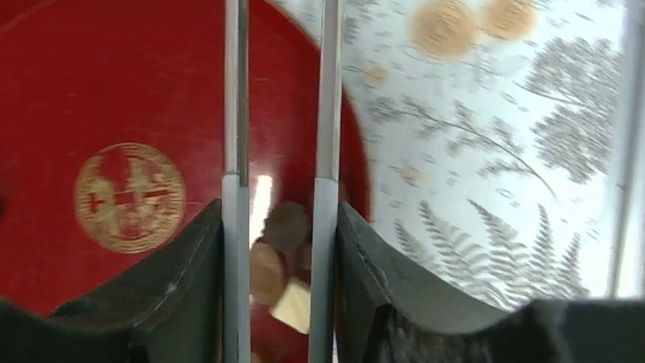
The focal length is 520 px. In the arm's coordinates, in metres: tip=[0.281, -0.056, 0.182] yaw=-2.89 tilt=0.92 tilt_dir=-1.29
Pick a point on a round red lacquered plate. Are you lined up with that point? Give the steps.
Round red lacquered plate: at (74, 64)
Spot straight below the gripper: (296, 188)
Gap right in the picture ~ -0.143 m
Gap up in the picture ~ 0.081 m
Picture right, in the arm's axes = (cos(yaw), sin(yaw)) = (cos(-2.89), sin(-2.89)) = (-0.969, -0.249)
Picture up, in the arm's axes = (-sin(yaw), cos(yaw)) = (0.249, -0.969)
Move = gap right * picture right + gap up * picture up = -0.143 * (-0.969, -0.249) + 0.081 * (0.249, -0.969) = (0.159, -0.043) m
Goal = tip + move = (0.281, -0.056) + (0.159, -0.043) = (0.440, -0.099) m
Length of the move = sqrt(0.159**2 + (-0.043)**2) = 0.165 m
Lined up (within 0.02 m)? 0.165 >= 0.02, so no
